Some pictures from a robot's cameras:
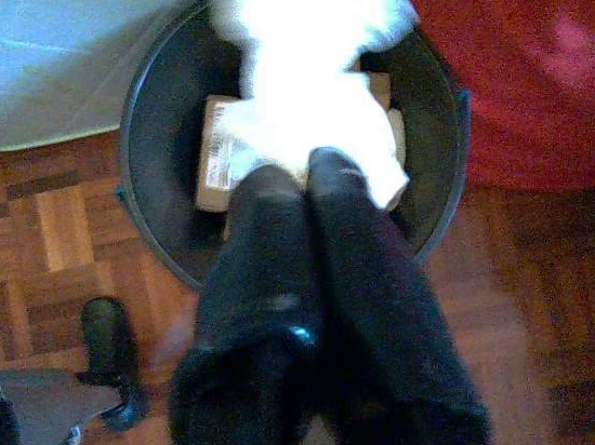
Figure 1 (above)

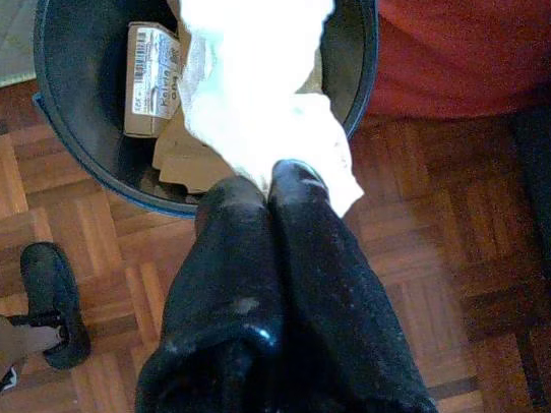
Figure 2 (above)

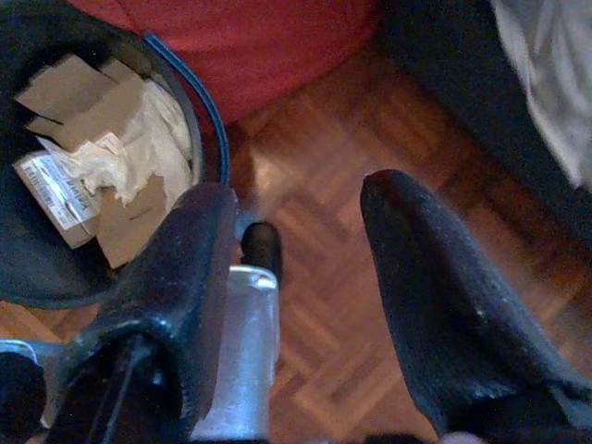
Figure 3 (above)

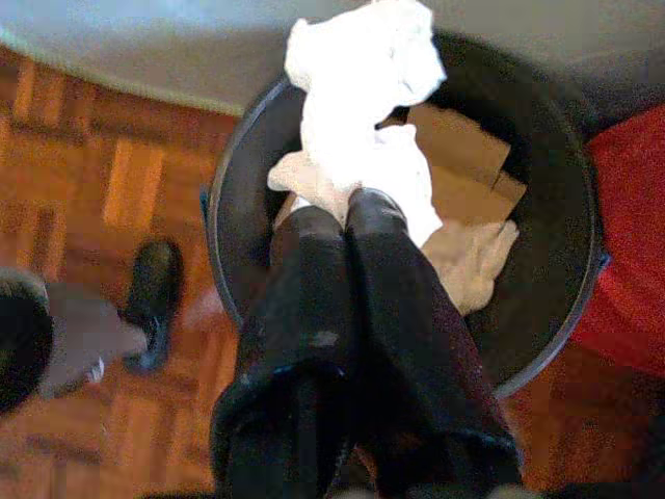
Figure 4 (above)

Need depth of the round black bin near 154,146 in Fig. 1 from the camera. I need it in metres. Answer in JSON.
{"result_m": 0.424}
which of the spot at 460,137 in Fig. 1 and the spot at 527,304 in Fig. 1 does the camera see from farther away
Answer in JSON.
{"result": "spot at 527,304 in Fig. 1"}
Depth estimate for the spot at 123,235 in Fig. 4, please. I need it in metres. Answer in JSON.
{"result_m": 0.616}
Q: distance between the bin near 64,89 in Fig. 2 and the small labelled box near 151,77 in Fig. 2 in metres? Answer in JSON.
{"result_m": 0.117}
